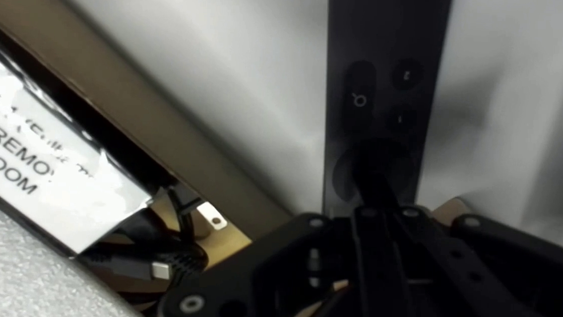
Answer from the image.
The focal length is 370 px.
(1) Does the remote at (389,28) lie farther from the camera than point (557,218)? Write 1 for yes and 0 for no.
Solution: 0
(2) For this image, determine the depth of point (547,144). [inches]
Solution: That's 6.9 inches.
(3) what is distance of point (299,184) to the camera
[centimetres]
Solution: Close to 18.3 centimetres.
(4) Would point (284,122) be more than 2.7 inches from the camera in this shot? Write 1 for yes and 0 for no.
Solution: 1
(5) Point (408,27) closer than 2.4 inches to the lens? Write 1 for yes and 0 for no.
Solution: 0
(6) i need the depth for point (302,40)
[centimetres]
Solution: Roughly 14.7 centimetres.
